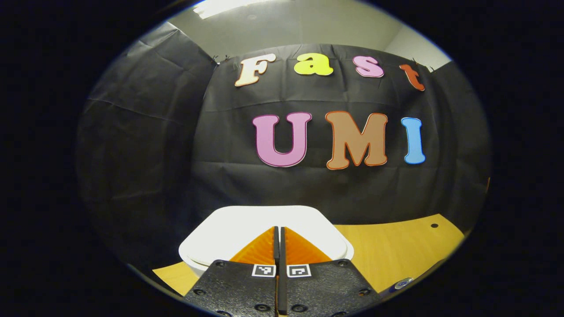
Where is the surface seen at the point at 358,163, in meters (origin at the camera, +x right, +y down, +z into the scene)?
(0.364, 0.021, 0.590)

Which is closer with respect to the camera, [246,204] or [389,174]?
[389,174]

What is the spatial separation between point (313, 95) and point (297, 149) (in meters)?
0.326

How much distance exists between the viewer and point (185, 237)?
1.884 ft

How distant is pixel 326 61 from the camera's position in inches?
23.72

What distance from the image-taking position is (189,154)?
711 millimetres

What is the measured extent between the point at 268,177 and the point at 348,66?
0.864m

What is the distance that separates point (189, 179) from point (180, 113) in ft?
1.467

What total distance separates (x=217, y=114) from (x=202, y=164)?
1.184 ft

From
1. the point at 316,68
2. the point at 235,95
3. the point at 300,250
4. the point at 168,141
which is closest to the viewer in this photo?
the point at 300,250

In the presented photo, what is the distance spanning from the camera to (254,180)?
0.728 meters

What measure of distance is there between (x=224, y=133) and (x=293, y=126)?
0.402m

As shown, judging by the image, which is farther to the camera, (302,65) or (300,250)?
(302,65)

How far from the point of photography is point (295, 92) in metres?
0.649

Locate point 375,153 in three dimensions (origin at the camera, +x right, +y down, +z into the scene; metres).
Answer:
(0.449, -0.032, 0.565)

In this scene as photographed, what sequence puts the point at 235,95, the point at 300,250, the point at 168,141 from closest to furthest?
the point at 300,250
the point at 168,141
the point at 235,95

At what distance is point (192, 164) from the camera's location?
74.5 cm

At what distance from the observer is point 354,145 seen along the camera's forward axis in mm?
583

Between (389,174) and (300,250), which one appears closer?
(300,250)

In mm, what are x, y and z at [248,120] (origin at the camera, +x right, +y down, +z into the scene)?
(-182, -244, 718)

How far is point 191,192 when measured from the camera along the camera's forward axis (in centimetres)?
72.5

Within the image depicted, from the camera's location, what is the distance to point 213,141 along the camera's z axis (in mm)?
754

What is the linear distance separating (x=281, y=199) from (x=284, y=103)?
0.564 m
